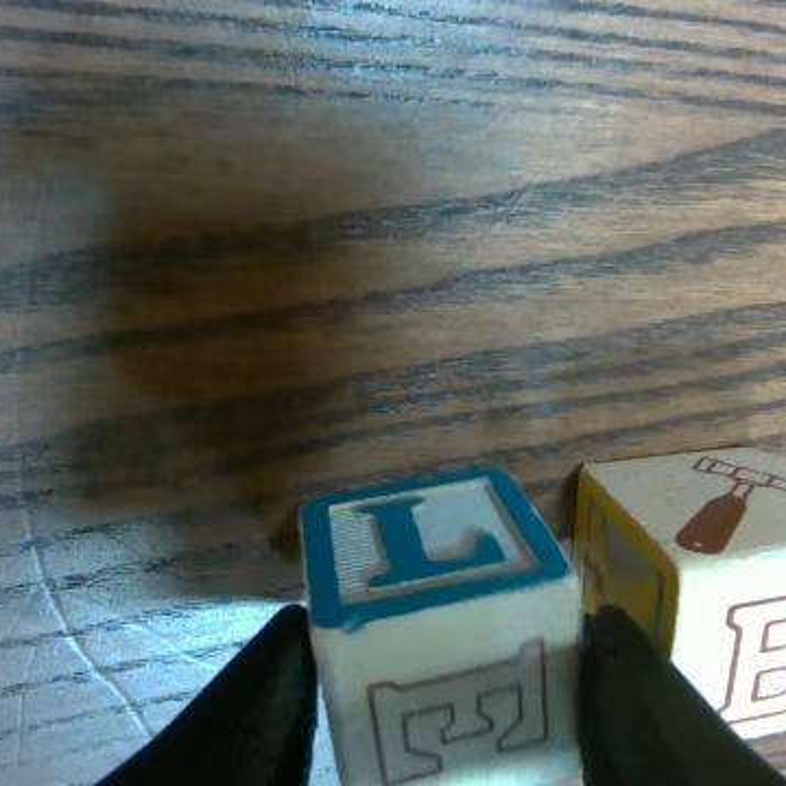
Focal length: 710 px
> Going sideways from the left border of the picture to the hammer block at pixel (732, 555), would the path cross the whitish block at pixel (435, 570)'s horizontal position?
Yes.
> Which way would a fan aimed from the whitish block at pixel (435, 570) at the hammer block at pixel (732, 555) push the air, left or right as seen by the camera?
Right.
